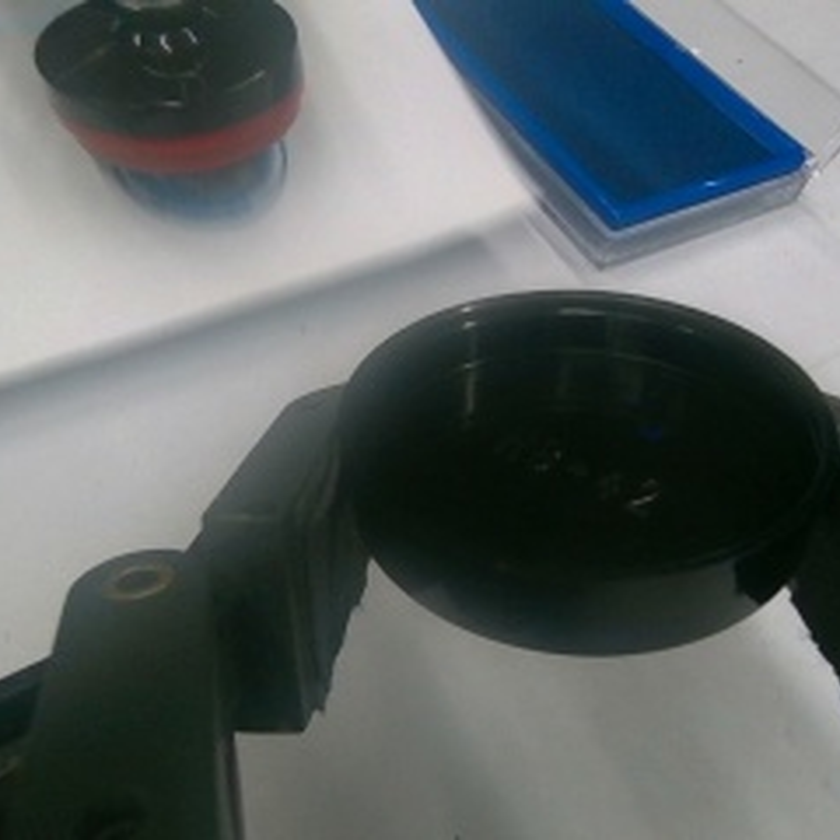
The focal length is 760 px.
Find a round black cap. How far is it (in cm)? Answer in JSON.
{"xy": [582, 421], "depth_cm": 9.3}
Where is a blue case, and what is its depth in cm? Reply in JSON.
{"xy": [607, 106], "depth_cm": 24.1}
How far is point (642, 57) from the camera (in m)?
0.26
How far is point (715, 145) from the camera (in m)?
0.24
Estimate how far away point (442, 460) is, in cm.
9.1
